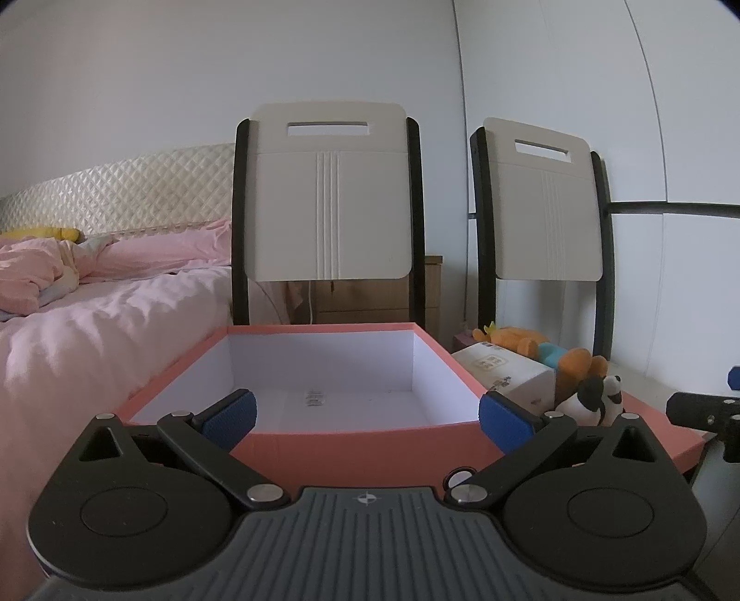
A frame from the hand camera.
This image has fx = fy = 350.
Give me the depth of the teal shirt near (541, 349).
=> It's about 0.439 metres away.
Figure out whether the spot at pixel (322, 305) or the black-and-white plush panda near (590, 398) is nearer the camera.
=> the black-and-white plush panda near (590, 398)
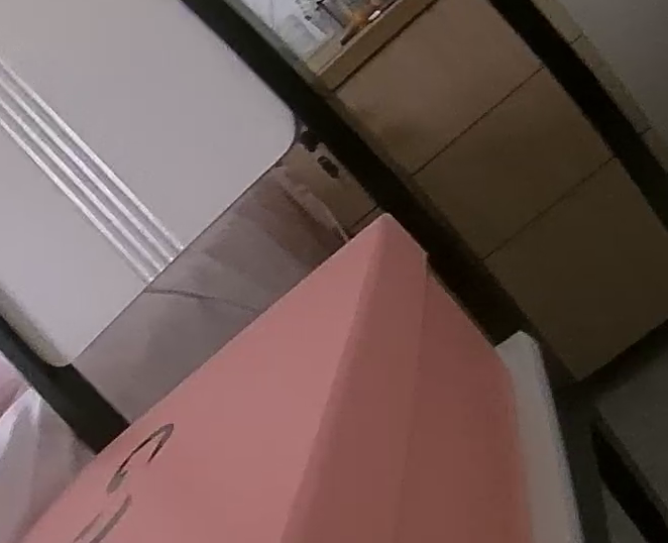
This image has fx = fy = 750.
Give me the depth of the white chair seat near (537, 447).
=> It's about 0.361 metres away.
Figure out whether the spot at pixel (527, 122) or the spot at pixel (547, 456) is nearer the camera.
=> the spot at pixel (547, 456)
